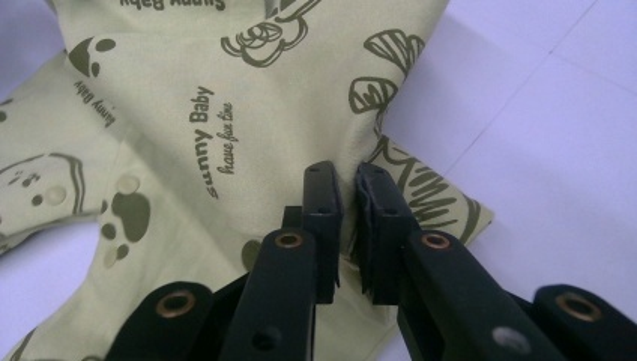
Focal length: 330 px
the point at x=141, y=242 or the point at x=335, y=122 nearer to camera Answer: Should be the point at x=335, y=122.
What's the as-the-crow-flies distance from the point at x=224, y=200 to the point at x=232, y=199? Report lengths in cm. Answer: That's roughly 0.4 cm.
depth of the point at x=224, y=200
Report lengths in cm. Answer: About 10.9 cm from the camera.
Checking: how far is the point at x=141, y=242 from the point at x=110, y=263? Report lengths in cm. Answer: Just about 1.5 cm.
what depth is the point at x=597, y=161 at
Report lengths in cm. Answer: It's 14.6 cm away.
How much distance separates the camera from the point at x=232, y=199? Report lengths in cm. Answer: Somewhere near 10.7 cm.
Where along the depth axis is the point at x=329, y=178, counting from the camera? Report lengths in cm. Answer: 9.2 cm.
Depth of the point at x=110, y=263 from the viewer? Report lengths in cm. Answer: 13.0 cm from the camera.
